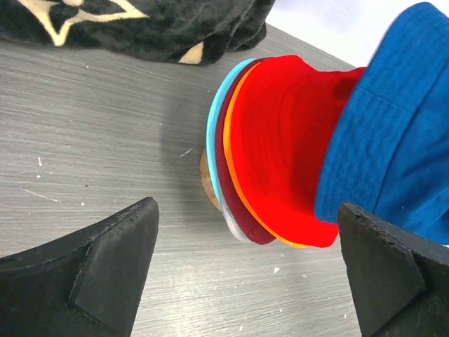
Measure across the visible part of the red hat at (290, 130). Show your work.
Actual size ≈ 20.4 cm
Opposite edges: (275, 232), (302, 60)
Size in the image = √((302 − 275)² + (232 − 60)²) = 174 px
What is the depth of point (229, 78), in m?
0.366
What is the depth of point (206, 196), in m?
0.463
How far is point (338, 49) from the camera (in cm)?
78.4
